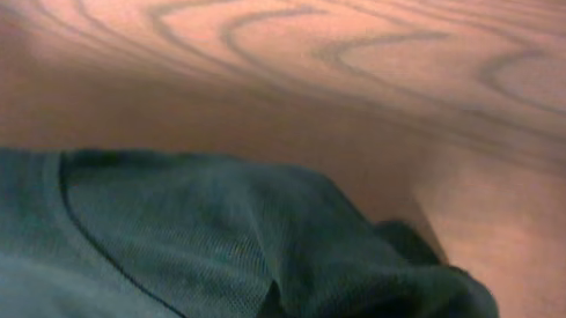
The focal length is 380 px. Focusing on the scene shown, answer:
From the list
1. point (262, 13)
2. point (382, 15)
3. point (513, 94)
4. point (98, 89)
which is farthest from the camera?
point (98, 89)

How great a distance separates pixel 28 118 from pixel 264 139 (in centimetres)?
27.3

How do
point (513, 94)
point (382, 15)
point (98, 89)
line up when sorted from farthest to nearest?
point (98, 89) → point (382, 15) → point (513, 94)

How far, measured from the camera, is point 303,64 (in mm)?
347

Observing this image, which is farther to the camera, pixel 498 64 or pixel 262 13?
pixel 262 13

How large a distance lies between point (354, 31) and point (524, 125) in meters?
0.163

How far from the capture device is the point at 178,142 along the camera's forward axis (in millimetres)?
360

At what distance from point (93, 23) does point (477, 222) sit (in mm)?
437

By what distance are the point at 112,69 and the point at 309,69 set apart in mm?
213

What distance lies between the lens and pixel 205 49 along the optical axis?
0.380 metres

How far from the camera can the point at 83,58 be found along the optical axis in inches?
16.49

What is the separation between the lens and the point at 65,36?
43.5cm

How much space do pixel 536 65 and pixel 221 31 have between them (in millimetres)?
283

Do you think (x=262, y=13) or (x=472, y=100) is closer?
(x=472, y=100)

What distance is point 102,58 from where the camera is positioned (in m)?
0.412

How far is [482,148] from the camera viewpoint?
0.288 metres

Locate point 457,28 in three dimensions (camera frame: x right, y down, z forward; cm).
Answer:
(15.0, -11.2, 31.7)

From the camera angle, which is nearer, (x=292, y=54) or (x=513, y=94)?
(x=513, y=94)

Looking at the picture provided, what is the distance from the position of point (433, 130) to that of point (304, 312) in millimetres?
261

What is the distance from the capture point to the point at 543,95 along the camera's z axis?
286mm

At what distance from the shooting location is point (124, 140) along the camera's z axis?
1.237 ft

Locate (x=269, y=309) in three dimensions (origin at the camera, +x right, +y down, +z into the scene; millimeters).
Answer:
(-3, 31, 76)

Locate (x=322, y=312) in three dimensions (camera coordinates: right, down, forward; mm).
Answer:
(8, 31, 75)
